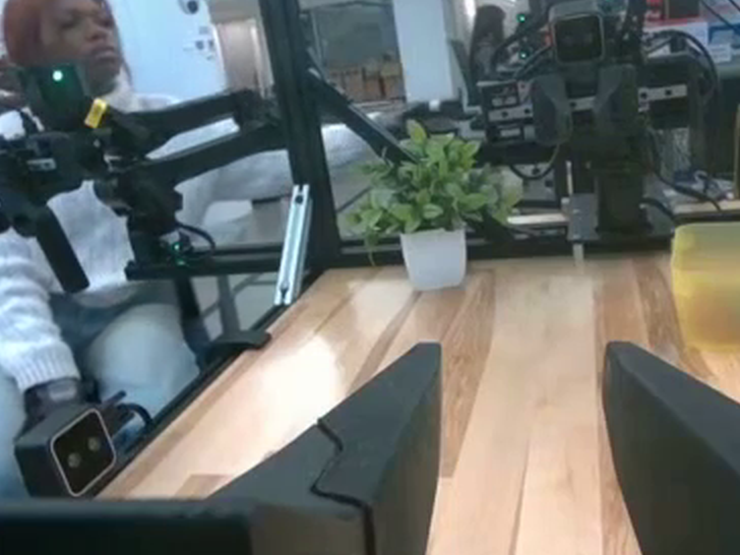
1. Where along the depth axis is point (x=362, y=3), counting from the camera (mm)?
Roughly 4042 mm.
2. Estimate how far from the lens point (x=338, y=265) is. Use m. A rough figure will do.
Roughly 0.83 m.
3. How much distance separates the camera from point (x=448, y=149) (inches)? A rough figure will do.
Roughly 25 in.
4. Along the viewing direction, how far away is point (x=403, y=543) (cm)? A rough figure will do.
Roughly 8 cm.
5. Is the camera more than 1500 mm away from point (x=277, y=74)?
No.
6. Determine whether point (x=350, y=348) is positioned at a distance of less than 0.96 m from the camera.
Yes.
